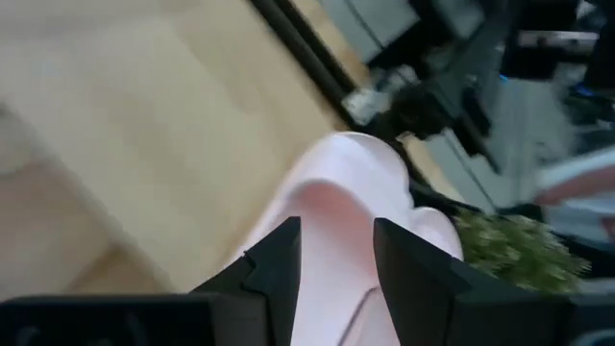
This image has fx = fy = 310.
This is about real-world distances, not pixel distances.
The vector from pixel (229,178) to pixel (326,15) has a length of 55 centimeters.
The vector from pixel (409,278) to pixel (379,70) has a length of 65 centimeters.
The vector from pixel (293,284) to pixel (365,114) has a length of 51 centimeters.
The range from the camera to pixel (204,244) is 19 centimeters.
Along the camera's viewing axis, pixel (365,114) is 57 centimeters out.
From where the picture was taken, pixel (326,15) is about 64 centimeters away.
